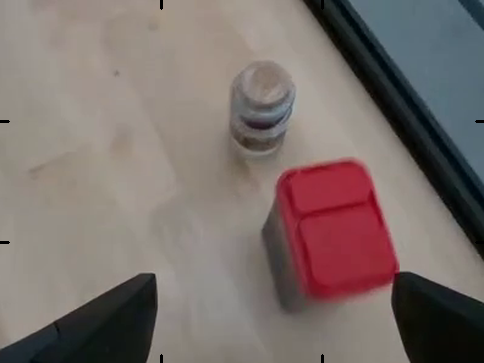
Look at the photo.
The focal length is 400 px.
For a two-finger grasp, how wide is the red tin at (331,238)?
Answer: 6.4 centimetres
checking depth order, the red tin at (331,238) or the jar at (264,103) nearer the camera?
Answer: the red tin
